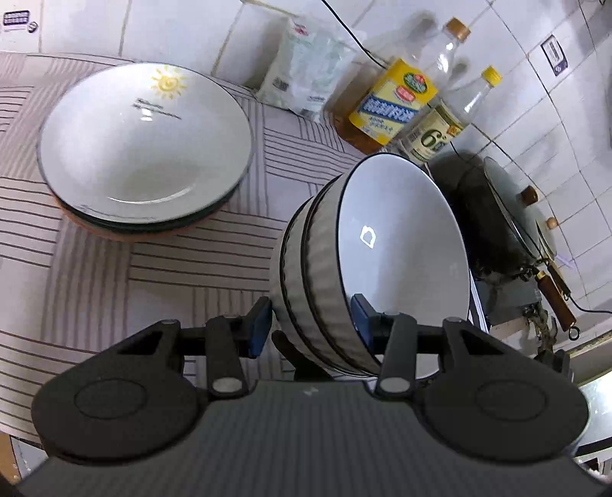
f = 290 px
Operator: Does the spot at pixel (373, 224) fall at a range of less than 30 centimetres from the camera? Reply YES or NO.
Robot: YES.
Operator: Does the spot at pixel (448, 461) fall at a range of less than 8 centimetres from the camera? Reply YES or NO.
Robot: YES.
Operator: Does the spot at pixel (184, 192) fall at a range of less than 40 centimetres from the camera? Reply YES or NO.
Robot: YES.
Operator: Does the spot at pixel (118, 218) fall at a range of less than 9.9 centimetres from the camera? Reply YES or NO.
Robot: NO.
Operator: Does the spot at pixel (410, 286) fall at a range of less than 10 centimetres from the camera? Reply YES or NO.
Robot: NO.
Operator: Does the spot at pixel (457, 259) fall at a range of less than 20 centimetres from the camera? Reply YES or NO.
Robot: YES.
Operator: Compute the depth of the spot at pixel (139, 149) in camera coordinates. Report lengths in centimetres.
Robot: 22.7
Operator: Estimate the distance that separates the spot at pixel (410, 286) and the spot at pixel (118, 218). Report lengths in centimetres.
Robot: 20.7
